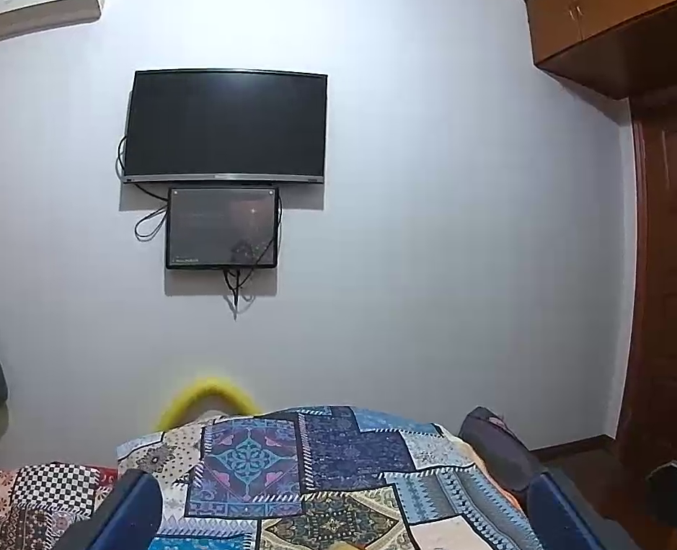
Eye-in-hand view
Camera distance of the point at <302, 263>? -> 1.66 metres
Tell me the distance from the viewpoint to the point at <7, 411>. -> 1.35 metres
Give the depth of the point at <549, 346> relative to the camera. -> 1.98 metres
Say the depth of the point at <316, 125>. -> 1.59 metres
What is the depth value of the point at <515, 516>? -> 0.58 metres
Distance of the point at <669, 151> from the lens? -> 1.78 metres
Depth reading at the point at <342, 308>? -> 1.70 metres
